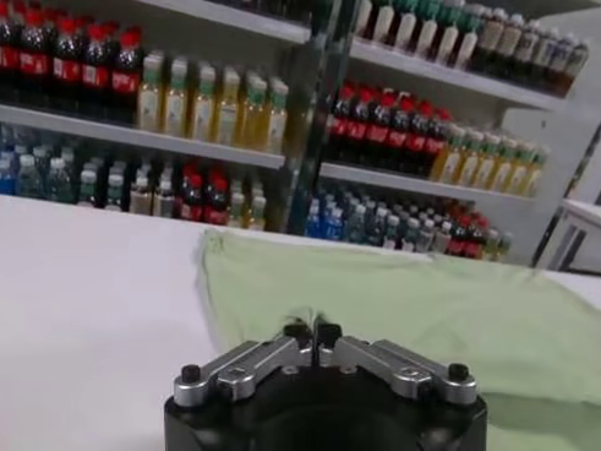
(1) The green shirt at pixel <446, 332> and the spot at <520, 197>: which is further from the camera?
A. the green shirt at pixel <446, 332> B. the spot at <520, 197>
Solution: B.
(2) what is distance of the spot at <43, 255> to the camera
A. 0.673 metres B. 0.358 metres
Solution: B.
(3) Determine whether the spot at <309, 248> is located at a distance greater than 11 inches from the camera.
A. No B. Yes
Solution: B.
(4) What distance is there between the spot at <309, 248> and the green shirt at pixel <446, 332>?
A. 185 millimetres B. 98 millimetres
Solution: A.
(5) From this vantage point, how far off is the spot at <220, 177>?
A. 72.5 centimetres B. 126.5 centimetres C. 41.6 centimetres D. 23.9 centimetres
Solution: B.
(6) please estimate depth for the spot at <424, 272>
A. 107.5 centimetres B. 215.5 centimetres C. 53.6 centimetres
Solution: C.
